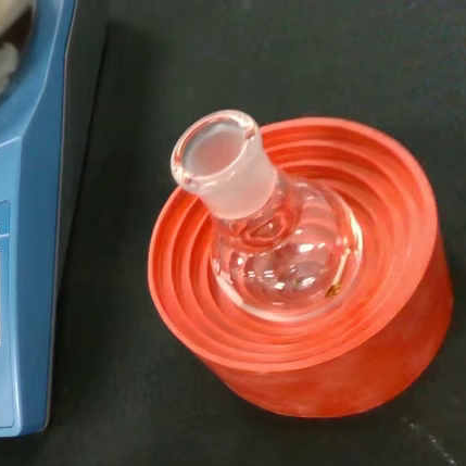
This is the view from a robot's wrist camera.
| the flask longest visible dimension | 7 cm |
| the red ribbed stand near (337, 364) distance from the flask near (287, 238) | 4 cm |
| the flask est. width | 4 cm |
